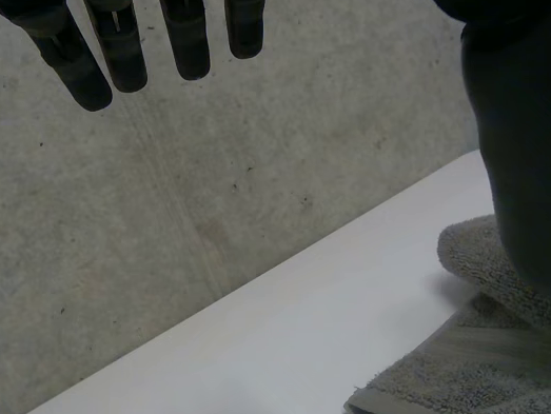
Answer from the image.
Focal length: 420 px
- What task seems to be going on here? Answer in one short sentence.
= The robot seems to be handling or folding a towel, though the exact step isn't clear.
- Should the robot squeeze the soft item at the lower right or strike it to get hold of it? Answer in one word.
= Squeeze
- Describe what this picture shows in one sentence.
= Black robot fingers hang in from the top edge above a speckled grey surface, with a grey towel on a white surface at the lower right beside a dark, rounded part.
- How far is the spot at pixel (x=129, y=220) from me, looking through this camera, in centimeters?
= 59.7
